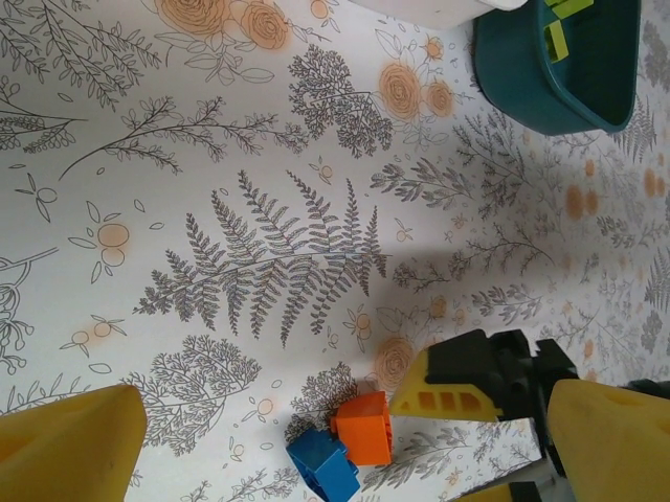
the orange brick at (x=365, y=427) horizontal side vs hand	right
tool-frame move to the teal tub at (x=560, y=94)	right 16.0 centimeters, up 4.6 centimeters, forward 24.7 centimeters
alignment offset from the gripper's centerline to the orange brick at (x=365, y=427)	right 1.4 centimeters, down 12.6 centimeters
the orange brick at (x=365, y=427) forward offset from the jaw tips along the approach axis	10.1 centimeters
